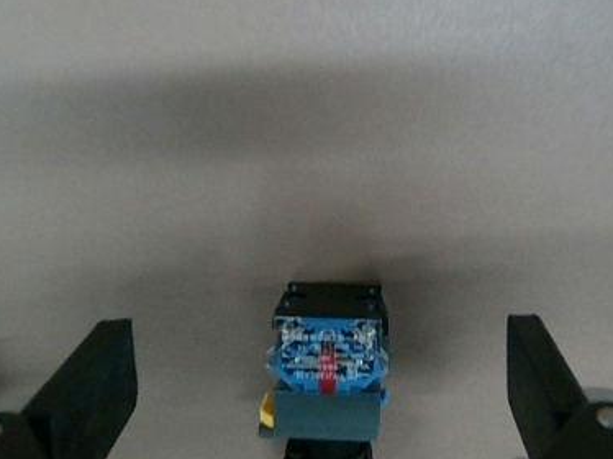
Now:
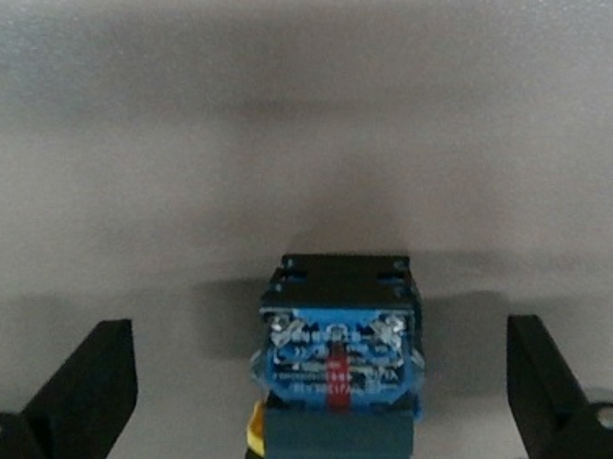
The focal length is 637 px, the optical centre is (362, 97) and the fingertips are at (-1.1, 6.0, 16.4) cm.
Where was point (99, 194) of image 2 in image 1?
[141, 222]
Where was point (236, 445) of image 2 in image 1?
[253, 417]
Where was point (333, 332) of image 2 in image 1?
[325, 334]
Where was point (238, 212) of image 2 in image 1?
[256, 235]
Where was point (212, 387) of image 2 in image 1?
[238, 371]
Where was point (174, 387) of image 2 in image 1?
[210, 371]
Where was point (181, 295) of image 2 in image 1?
[214, 299]
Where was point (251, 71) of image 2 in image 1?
[258, 125]
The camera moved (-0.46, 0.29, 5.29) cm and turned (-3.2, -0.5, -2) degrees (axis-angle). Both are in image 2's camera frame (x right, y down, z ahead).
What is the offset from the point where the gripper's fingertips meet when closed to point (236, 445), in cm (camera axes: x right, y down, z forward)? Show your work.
In image 1: (253, 417)
Lens distortion: small
Corrected for the turn = (253, 417) rotated by (3.2, 0.5, 2) degrees = (251, 369)
Disparity in y = 369 - 445 = -76 px
Pixels from centre = 369 - 97 = 272 px
Depth = (focal length * move down - pixels from centre * move ahead) / disparity = (637 * 0.29 - 272 * 5.29) / (-76) = (184.73 - 1438.88) / (-76) = -1254.15 / (-76) = 16.5 cm
Right of the camera = (x - centre x) * depth / focal length = (236 - 362) * 16.5 / 637 = -3.3 cm
Down from the camera = (y - centre y) * depth / focal length = (445 - 97) * 16.5 / 637 = 9.0 cm
Offset = (right, down, depth) - fingertips = (-3.3, 9.0, 16.5) - (-1.1, 6.0, 16.4) = (-2.2, 3.0, 0.1) cm
Between the fingers? no
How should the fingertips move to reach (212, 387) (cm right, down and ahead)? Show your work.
In image 1: (238, 371)
Lens distortion: small
Corrected for the turn = (238, 371) rotated by (3.2, 0.5, 2) degrees = (238, 325)
Disparity in y = 325 - 387 = -62 px
Pixels from centre = 325 - 97 = 228 px
Depth = (focal length * move down - pixels from centre * move ahead) / disparity = (637 * 0.29 - 228 * 5.29) / (-62) = (184.73 - 1206.12) / (-62) = -1021.39 / (-62) = 16.5 cm
Right of the camera = (x - centre x) * depth / focal length = (212 - 362) * 16.5 / 637 = -3.9 cm
Down from the camera = (y - centre y) * depth / focal length = (387 - 97) * 16.5 / 637 = 7.5 cm
Offset = (right, down, depth) - fingertips = (-3.9, 7.5, 16.5) - (-1.1, 6.0, 16.4) = (-2.8, 1.5, 0.1) cm
Between the fingers? maybe
